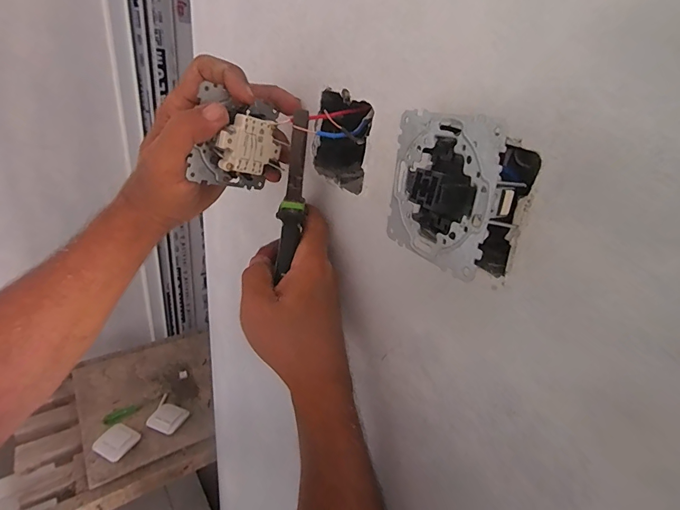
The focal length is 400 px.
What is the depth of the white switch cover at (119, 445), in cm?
96.3
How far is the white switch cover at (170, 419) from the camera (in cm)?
103.8
